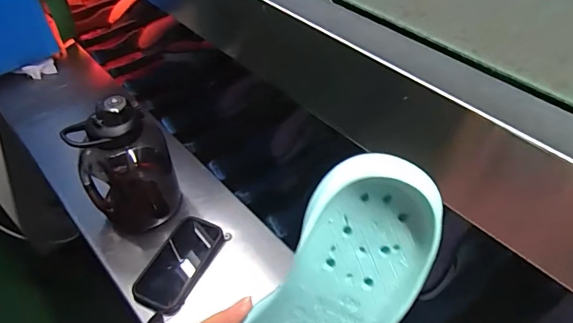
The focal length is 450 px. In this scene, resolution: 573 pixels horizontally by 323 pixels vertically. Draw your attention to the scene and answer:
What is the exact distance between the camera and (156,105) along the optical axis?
42.21 inches

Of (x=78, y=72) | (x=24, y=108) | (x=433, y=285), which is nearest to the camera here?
(x=433, y=285)

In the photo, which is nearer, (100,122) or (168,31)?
(100,122)

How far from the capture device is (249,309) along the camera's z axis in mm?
270

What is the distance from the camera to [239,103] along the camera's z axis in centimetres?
102.8

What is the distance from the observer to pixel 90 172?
670 millimetres

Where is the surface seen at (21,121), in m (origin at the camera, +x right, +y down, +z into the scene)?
(-0.587, -0.089, 0.992)

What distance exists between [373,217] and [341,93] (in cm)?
24.0

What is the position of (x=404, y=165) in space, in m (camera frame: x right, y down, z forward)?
(0.064, 0.002, 0.242)

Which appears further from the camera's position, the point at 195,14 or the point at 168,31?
the point at 168,31

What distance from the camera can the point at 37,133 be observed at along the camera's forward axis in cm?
96.6

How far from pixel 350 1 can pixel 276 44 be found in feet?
0.26

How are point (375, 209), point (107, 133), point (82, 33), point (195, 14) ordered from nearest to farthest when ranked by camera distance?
1. point (375, 209)
2. point (195, 14)
3. point (107, 133)
4. point (82, 33)

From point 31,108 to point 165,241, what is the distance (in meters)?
0.54

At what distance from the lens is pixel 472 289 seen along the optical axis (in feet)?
2.33

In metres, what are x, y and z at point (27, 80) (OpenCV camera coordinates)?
(-0.642, -0.201, 1.108)

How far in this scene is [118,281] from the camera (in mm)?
692

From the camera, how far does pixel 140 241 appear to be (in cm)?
74.4

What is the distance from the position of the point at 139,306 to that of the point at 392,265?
0.51 m

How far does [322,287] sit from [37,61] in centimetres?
111.7

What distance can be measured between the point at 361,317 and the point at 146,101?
926mm

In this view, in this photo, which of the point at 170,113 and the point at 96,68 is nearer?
the point at 170,113

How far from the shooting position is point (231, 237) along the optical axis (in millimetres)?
737
